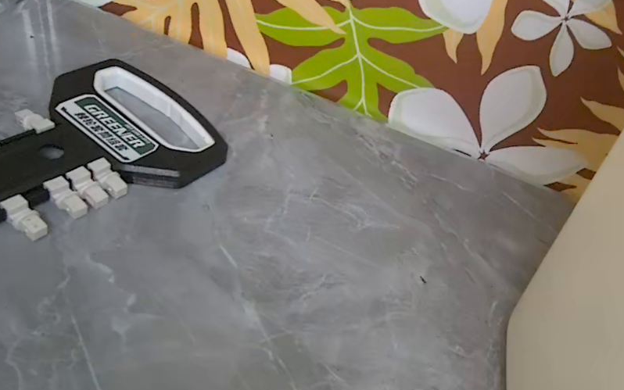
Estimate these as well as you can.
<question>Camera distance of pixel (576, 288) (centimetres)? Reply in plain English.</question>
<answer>Pixel (576, 288) sits 27.5 centimetres from the camera.</answer>
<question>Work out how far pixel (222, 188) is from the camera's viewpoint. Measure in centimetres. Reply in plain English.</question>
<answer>The distance between the lens and pixel (222, 188) is 44.3 centimetres.</answer>
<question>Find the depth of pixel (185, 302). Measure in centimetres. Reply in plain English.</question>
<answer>From where the picture was taken, pixel (185, 302) is about 36.8 centimetres away.</answer>
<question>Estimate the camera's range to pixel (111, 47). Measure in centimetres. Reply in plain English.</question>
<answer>Pixel (111, 47) has a depth from the camera of 53.5 centimetres.</answer>
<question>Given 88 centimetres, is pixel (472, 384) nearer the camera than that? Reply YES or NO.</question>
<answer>YES</answer>
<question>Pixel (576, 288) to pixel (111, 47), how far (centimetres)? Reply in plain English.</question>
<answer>Measured in 3D, the distance from pixel (576, 288) to pixel (111, 47) is 44.7 centimetres.</answer>
